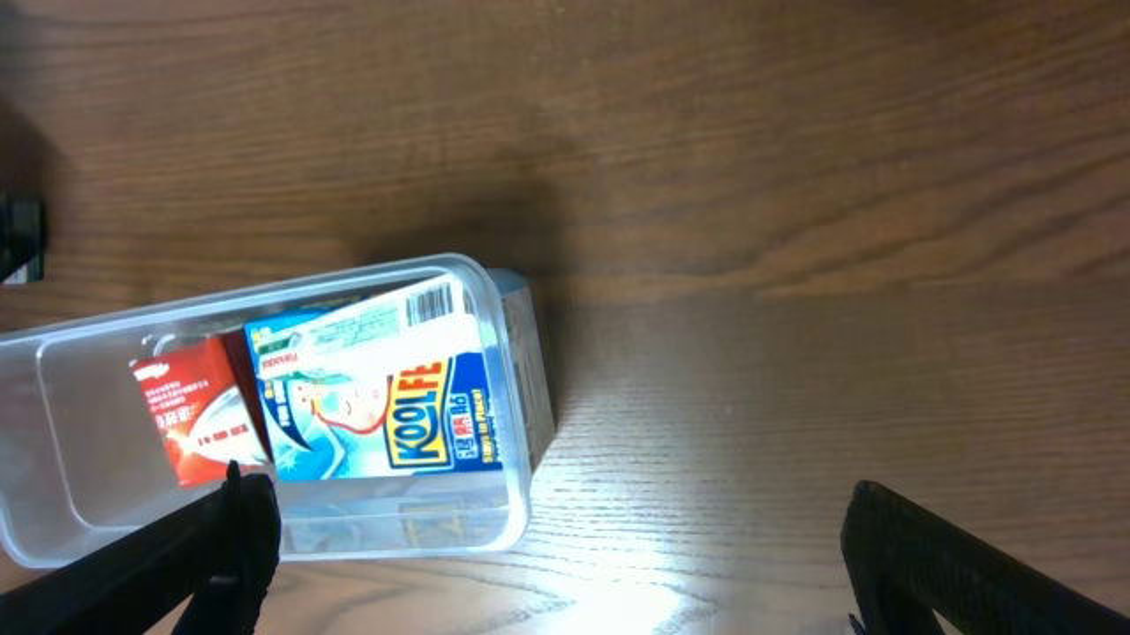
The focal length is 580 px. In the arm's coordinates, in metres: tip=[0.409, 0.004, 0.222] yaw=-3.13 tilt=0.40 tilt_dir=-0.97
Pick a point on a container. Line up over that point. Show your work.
Container: pixel (89, 478)
Going straight down, the gripper lands at: (656, 337)
Error right in the picture ≈ -0.347 m
Error up in the picture ≈ -0.096 m
Picture right, in the arm's axes = (cos(yaw), sin(yaw)) = (cos(-3.13), sin(-3.13)) = (-1.000, -0.012)
Picture up, in the arm's axes = (-sin(yaw), cos(yaw)) = (0.012, -1.000)
Move = error right × picture right + error up × picture up = -0.347 × (-1.000, -0.012) + (-0.096) × (0.012, -1.000) = (0.346, 0.100) m
Target = tip + move = (0.409, 0.004) + (0.346, 0.100) = (0.755, 0.104) m
Length of the move = √(0.346² + 0.100²) = 0.360 m
Lined up before moving (within 0.02 m)? 0.360 ≥ 0.02, so no
